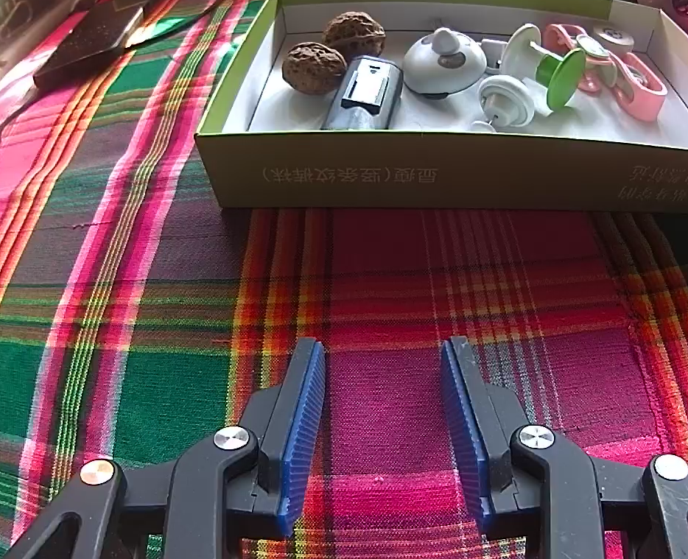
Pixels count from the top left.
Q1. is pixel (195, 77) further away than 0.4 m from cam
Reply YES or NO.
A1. NO

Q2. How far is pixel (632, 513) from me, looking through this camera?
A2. 6.1 cm

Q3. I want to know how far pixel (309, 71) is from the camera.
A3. 18.6 cm

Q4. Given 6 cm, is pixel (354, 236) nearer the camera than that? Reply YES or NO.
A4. NO

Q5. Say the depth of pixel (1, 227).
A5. 18.0 cm

